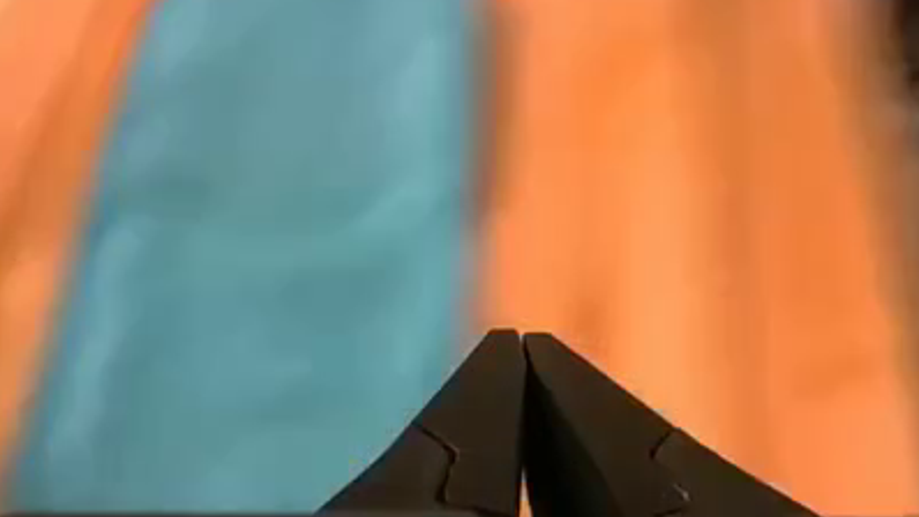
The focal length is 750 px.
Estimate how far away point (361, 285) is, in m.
0.289
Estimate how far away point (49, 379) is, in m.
0.254
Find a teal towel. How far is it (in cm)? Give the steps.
Pixel: (278, 211)
Endpoints: (94, 191), (470, 297)
Span in pixels = sqrt((470 - 94)^2 + (297 - 191)^2) = 391 px
Physical span ≈ 15.1 cm
Depth = focal length * physical span / span in pixels = 750 * 15.1 / 391 = 29.0 cm
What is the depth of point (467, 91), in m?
0.339
